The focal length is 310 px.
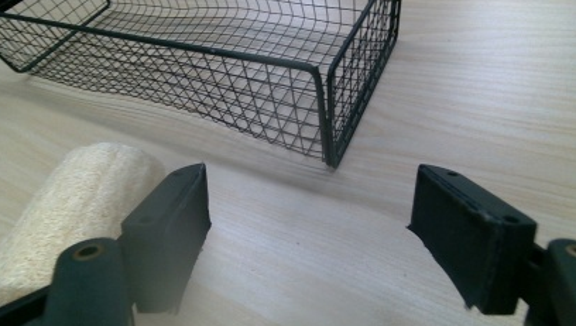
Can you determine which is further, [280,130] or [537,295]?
[280,130]

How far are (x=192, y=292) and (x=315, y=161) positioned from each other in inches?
4.17

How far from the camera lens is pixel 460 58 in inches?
9.23

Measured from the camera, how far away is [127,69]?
0.295m

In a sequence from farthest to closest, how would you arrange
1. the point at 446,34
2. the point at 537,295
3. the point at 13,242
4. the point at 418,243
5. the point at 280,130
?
the point at 446,34 → the point at 280,130 → the point at 418,243 → the point at 13,242 → the point at 537,295

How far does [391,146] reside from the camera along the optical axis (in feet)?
0.653

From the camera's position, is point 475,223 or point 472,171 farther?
point 472,171

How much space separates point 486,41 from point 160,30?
319mm

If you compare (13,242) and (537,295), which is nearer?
(537,295)

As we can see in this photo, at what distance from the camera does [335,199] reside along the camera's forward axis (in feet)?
0.602

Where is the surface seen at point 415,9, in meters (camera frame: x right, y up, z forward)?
(0.116, 0.140, 0.280)

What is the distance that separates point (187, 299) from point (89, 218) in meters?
0.065

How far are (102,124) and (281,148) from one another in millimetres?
165

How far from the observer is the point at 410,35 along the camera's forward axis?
26.0 centimetres

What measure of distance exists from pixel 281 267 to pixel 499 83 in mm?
193

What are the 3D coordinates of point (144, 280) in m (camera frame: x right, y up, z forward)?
(-0.032, -0.026, 0.068)

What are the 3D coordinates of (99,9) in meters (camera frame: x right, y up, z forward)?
(-0.249, 0.203, 0.398)

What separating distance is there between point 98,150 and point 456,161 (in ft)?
0.665

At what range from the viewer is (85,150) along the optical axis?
160mm

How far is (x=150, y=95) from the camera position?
27.3cm

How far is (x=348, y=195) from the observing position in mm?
184

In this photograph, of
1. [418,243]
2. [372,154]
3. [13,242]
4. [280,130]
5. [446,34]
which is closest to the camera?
[13,242]

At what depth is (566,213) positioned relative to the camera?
15.7cm
